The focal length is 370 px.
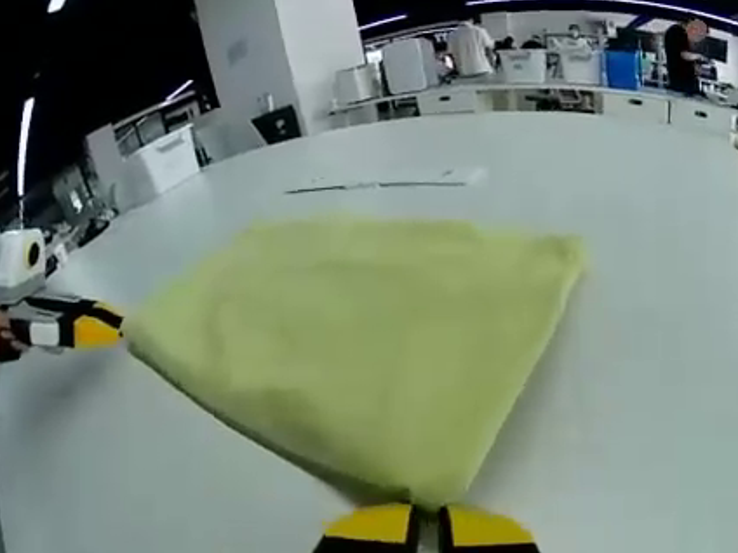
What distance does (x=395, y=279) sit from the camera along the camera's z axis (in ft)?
0.78

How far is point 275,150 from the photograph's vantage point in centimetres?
114.0

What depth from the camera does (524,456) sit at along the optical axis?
0.12 metres

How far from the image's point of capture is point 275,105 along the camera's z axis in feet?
8.80

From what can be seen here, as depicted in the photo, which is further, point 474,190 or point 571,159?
point 571,159

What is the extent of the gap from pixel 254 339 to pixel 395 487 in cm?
14.0

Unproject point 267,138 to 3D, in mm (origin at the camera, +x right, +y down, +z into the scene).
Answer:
(-777, -1044, 2543)

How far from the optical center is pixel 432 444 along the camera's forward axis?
12.4 cm

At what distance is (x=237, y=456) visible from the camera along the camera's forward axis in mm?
155

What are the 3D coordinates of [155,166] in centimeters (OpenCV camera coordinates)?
(-86.0, -46.8, 125.0)

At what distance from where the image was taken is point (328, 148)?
850 mm

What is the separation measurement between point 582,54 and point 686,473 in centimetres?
233.7

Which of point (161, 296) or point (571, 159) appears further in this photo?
point (571, 159)

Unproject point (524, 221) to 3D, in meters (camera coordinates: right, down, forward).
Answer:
(0.127, -0.049, 0.284)

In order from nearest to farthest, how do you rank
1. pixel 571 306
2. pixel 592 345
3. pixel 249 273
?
pixel 592 345 → pixel 571 306 → pixel 249 273

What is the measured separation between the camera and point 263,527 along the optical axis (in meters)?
0.12

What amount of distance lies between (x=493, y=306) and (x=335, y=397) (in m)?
0.09

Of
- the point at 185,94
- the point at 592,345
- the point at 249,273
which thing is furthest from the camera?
the point at 185,94

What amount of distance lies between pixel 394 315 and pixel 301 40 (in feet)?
9.91

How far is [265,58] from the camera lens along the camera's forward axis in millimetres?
2485

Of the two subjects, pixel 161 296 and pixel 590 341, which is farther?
pixel 161 296

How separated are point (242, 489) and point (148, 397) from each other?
0.13 metres

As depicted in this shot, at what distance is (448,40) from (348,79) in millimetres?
2222
